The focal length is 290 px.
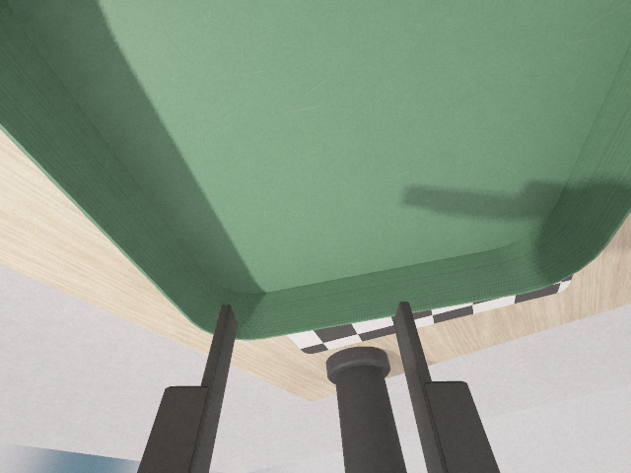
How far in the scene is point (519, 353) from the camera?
2.287 meters

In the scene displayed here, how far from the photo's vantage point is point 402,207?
224 millimetres

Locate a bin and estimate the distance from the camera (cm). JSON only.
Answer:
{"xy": [329, 145], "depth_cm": 18.5}

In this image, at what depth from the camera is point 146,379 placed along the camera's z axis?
2.140 m

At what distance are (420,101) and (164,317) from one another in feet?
1.030

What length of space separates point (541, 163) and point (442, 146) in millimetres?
80

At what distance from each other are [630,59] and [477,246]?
15.1 centimetres

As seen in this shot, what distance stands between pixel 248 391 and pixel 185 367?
2.162 ft

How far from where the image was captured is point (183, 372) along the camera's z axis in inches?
82.91

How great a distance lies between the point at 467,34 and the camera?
5.87 inches

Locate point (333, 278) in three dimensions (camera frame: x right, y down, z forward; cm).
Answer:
(1.8, 4.1, 27.7)

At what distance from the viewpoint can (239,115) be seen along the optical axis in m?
0.169

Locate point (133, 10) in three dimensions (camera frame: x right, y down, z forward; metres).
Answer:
(-0.085, -0.106, 0.133)

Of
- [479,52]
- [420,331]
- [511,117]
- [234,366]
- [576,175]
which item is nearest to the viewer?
[479,52]

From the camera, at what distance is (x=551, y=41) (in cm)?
15.4

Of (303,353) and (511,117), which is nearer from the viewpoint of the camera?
(511,117)

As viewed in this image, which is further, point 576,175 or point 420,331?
point 420,331

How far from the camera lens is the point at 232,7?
13.5 cm
